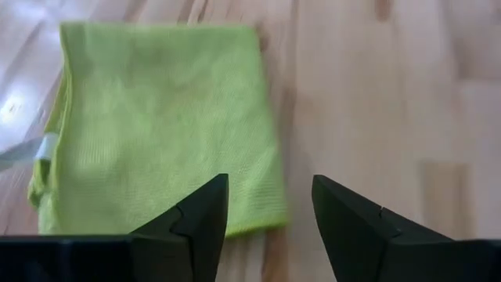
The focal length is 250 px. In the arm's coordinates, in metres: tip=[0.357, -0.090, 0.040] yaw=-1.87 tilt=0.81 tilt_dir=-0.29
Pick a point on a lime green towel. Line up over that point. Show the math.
Lime green towel: pixel (160, 121)
Where the gripper would land: (270, 208)
Gap right in the image ≈ -0.074 m
Gap up in the image ≈ 0.059 m
Image right, in the arm's axes = (cos(yaw), sin(yaw)) = (cos(-1.87), sin(-1.87)) = (-0.295, -0.956)
Image up, in the arm's axes = (-sin(yaw), cos(yaw)) = (0.956, -0.295)
Move = gap right × image right + gap up × image up = -0.074 × (-0.295, -0.956) + 0.059 × (0.956, -0.295) = (0.078, 0.053) m
Goal = tip + move = (0.357, -0.090) + (0.078, 0.053) = (0.435, -0.037) m
Length of the move = √(0.078² + 0.053²) = 0.094 m
Lined up to begin with (within 0.02 m)? 0.094 ≥ 0.02, so no
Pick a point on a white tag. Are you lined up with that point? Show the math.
White tag: pixel (34, 150)
Where the gripper would land: (270, 208)
Gap right in the image ≈ -0.163 m
Gap up in the image ≈ 0.042 m
Image right, in the arm's axes = (cos(yaw), sin(yaw)) = (cos(-1.87), sin(-1.87)) = (-0.295, -0.956)
Image up, in the arm's axes = (-sin(yaw), cos(yaw)) = (0.956, -0.295)
Move = gap right × image right + gap up × image up = -0.163 × (-0.295, -0.956) + 0.042 × (0.956, -0.295) = (0.088, 0.143) m
Goal = tip + move = (0.357, -0.090) + (0.088, 0.143) = (0.445, 0.053) m
Length of the move = √(0.088² + 0.143²) = 0.168 m
Lined up (within 0.02 m)? 0.168 ≥ 0.02, so no
